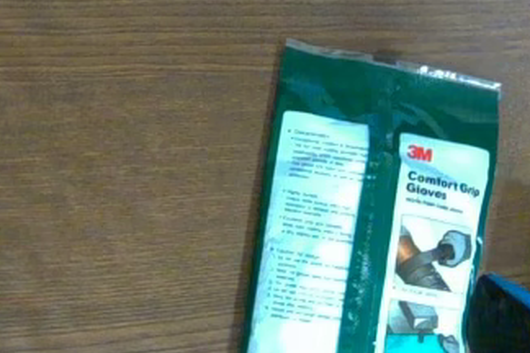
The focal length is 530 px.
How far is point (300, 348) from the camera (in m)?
0.295
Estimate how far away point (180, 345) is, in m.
0.302
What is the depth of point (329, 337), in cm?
29.6
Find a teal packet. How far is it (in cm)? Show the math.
Location: (383, 134)
Endpoints: (259, 227), (478, 258)
Size in the image = sqrt((478 - 259)^2 + (258 - 227)^2) = 221 px
True size: about 13.0 cm
Depth = focal length * true size / size in the image = 530 * 13.0 / 221 = 31.2 cm
